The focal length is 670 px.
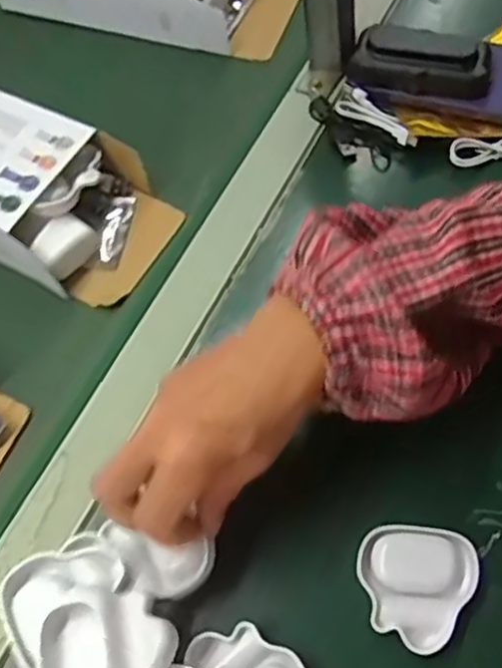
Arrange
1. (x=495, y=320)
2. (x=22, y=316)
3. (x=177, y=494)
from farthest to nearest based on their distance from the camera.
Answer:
(x=22, y=316), (x=495, y=320), (x=177, y=494)

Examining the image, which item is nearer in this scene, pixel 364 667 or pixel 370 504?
pixel 364 667

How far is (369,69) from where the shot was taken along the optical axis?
1.673 ft

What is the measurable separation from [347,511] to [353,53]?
349mm

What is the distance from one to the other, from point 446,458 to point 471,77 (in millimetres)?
285

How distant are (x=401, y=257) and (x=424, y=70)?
239 millimetres

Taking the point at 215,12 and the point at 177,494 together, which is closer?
the point at 177,494

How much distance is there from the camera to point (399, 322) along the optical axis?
0.299 metres

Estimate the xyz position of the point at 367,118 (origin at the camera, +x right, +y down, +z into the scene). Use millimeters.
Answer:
(90, -165, 503)

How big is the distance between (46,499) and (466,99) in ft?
1.331

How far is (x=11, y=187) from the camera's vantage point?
0.468 meters

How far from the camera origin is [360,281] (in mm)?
306

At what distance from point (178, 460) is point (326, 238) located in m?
0.126

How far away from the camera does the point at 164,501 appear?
307 mm

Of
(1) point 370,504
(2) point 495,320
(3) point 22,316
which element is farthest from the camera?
(3) point 22,316

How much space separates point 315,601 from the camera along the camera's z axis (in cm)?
38.9

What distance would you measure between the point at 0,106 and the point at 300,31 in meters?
0.232

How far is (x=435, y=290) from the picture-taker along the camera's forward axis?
318 mm

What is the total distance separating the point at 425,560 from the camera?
358 millimetres

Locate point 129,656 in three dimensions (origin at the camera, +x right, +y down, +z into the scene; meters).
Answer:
(-0.057, 0.154, 0.328)

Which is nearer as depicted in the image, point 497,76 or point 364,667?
point 364,667

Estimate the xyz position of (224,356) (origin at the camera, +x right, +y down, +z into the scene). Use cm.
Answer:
(-1.2, 1.1, 33.2)

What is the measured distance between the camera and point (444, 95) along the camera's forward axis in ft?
1.628
